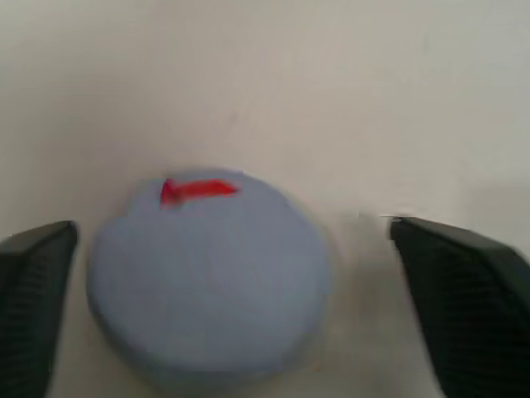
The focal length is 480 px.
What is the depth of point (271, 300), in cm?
8.8
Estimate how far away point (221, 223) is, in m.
0.097
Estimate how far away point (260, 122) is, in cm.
14.2
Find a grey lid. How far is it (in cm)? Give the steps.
Pixel: (207, 276)
Opposite edges: (128, 203), (293, 362)
Apparent span = √((293 - 128)² + (362 - 203)²) = 229 px
Real span ≈ 4.6 cm
Distance = focal length · real span / apparent span = 480 · 4.6 / 229 = 9.6 cm
